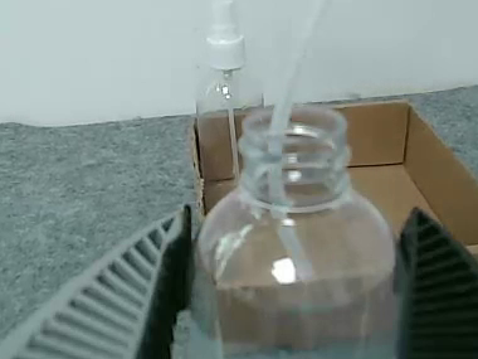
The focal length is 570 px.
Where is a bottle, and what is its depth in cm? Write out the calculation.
Location: (294, 301)
Endpoints: (194, 263), (396, 263)
Size in pixels = 396 − 194 = 202 px
True size ≈ 4.2 cm
Distance = focal length × true size ÷ size in pixels = 570 × 4.2 ÷ 202 = 11.9 cm
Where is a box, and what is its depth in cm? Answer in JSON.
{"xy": [404, 168], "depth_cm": 49.8}
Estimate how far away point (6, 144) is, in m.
0.559
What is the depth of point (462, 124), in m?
0.535
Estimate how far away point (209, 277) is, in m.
0.117
